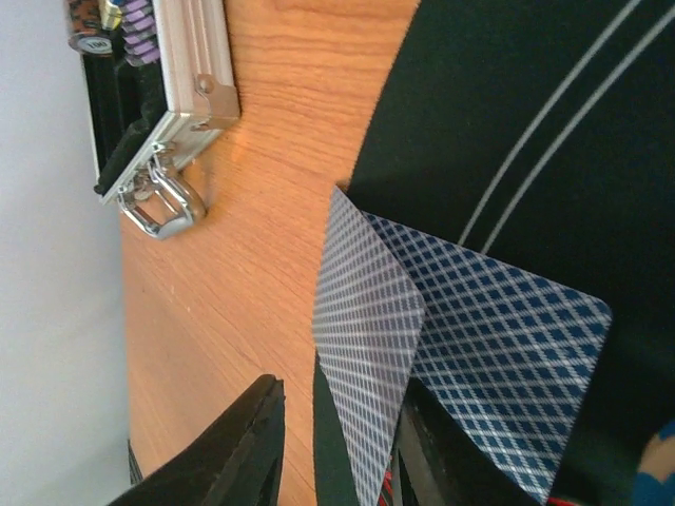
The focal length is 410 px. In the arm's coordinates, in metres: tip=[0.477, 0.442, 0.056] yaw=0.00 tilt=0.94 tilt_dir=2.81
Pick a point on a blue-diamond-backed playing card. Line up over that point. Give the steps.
Blue-diamond-backed playing card: at (504, 347)
Where the gripper would land: (426, 365)
Offset right in the picture ≈ 0.022 m
Offset up in the picture ≈ 0.013 m
Picture right, in the arm's axes = (cos(yaw), sin(yaw)) = (cos(0.00), sin(0.00)) = (1.000, 0.000)
Picture up, in the arm's axes = (-sin(yaw), cos(yaw)) = (0.000, 1.000)
Move = offset right · picture right + offset up · picture up = 0.022 · (1.000, 0.000) + 0.013 · (0.000, 1.000) = (0.022, 0.013) m
New position = tip + move = (0.477, 0.442) + (0.022, 0.013) = (0.499, 0.455) m
Distance to move = √(0.022² + 0.013²) = 0.026 m
Lined up already (within 0.02 m)? 0.026 ≥ 0.02, so no
